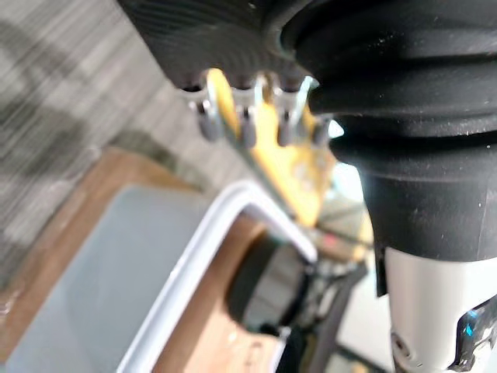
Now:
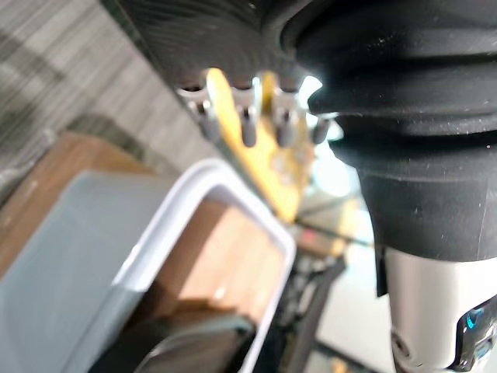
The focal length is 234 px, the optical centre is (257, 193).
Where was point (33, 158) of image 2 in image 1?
[82, 170]
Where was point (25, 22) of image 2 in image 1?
[73, 50]
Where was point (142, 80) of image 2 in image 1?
[173, 99]
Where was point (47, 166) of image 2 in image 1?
[95, 179]
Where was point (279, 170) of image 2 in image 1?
[301, 177]
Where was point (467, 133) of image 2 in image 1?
on the gripper
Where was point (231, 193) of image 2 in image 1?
[260, 209]
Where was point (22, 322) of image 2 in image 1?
[81, 319]
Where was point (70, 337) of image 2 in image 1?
[127, 334]
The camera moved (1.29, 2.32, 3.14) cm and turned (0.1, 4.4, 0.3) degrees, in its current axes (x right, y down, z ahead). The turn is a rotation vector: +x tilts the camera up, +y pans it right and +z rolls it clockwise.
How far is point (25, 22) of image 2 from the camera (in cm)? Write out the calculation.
Match in image 1: (73, 50)
Lens distortion: too large to triangulate
Depth: about 41.7 cm
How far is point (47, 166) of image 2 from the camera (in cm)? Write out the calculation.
Match in image 1: (95, 179)
Lens distortion: small
Without the rotation = (95, 179) rotated by (-0.1, -4.4, -0.3) degrees = (67, 180)
Parallax in x = 67 - 47 = 20 px
Pixels from centre = 67 - 257 = -190 px
Depth = (focal length * move right - pixels from centre * move ahead) / parallax = (234 * 1.29 - (-190) * 3.14) / 20 = (301.86 - (-596.6)) / 20 = 898.46 / 20 = 44.9 cm
